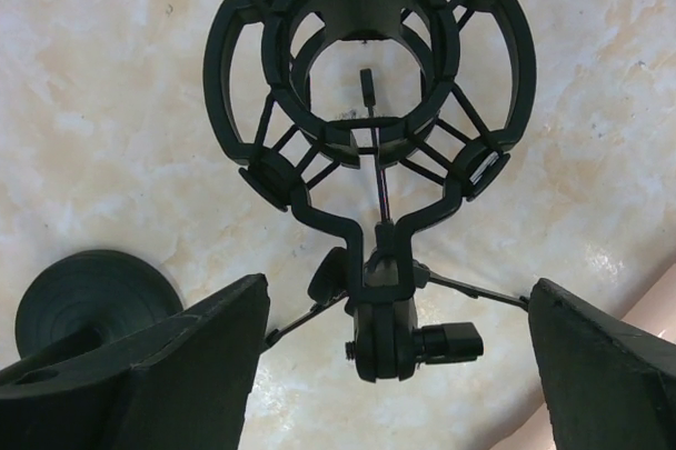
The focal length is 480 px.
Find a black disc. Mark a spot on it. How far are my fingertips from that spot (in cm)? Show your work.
Where the fingertips would meet: at (393, 291), depth: about 14.9 cm
Black disc: at (102, 290), depth: about 30.9 cm
Ahead = object depth - fingertip depth = 30.9 - 14.9 = 16.0 cm
Right of the fingertips: about -18.9 cm
Down from the fingertips: about 2.1 cm
Distance = sqrt(ahead^2 + right^2 + down^2) = sqrt(16.0^2 + (-18.9)^2 + 2.1^2) = 24.9 cm
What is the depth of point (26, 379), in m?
0.07
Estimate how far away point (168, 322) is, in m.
0.10
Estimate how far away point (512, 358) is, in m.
0.33
